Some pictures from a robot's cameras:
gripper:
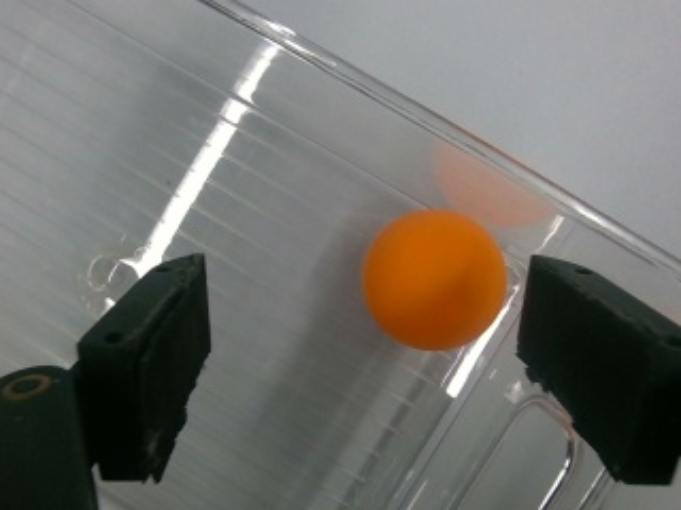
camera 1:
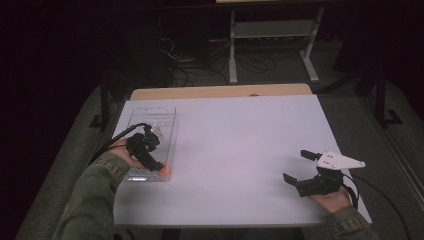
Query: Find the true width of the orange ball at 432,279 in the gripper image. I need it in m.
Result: about 0.040 meters
